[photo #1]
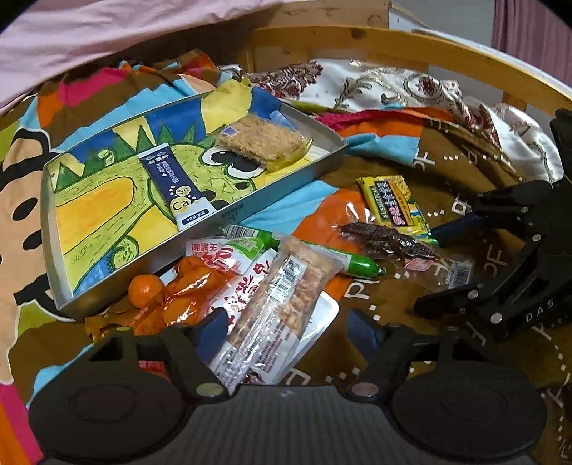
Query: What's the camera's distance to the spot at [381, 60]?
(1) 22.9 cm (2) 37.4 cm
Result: 2
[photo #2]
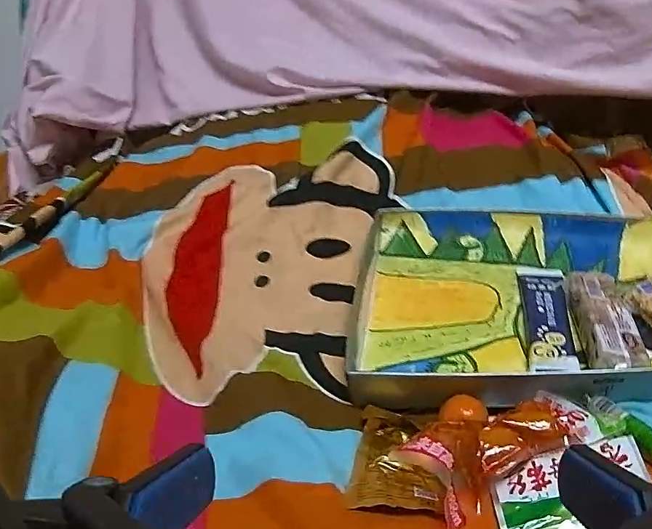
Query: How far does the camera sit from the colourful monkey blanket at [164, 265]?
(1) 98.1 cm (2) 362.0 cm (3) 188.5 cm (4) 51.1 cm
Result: 4
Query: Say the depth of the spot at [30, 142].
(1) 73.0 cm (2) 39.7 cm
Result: 1
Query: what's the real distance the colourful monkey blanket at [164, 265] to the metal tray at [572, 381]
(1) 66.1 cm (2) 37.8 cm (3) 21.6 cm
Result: 2
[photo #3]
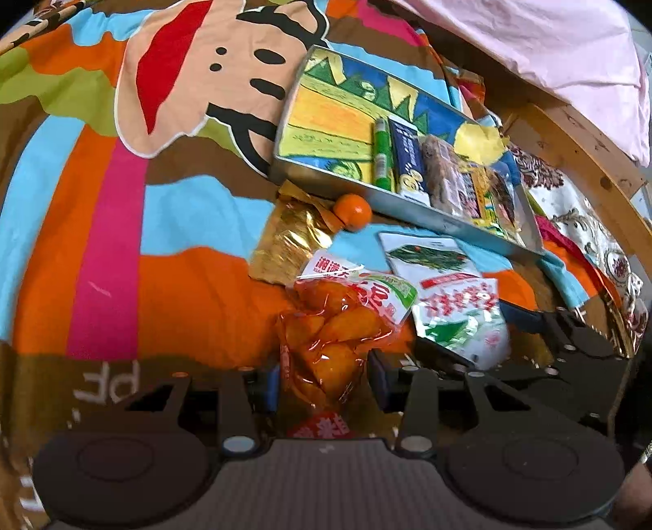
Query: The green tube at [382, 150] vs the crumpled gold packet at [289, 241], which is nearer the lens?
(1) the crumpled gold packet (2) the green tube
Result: 1
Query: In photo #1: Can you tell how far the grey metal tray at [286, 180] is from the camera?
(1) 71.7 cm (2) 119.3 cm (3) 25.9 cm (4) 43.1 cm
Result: 3
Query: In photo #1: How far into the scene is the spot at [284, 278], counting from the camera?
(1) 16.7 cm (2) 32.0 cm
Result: 1
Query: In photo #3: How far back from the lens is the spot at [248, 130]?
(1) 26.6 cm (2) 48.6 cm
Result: 1
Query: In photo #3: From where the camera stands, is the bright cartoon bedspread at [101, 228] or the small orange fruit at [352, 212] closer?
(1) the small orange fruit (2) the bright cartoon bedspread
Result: 2
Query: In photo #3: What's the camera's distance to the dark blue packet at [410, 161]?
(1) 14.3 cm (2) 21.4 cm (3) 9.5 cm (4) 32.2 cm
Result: 4
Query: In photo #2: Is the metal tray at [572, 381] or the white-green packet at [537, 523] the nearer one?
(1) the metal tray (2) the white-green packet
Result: 2
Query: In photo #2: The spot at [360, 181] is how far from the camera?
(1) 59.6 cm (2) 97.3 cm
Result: 1
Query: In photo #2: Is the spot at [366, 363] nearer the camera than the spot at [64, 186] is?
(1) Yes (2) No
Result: 1
